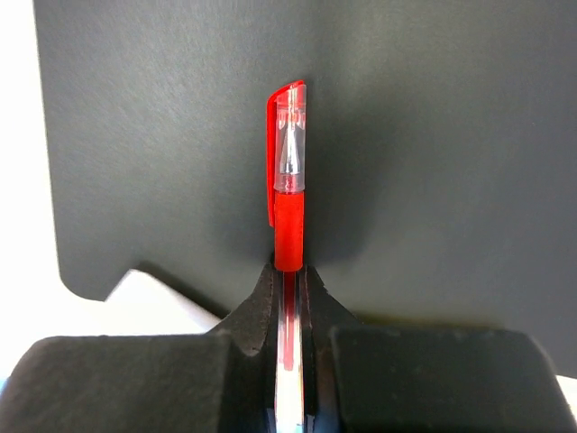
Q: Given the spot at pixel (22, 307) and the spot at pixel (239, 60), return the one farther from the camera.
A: spot at pixel (22, 307)
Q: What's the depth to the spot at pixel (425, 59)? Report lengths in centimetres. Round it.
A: 12
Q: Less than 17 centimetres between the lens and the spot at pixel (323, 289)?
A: Yes.
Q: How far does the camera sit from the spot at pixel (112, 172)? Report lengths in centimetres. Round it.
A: 14
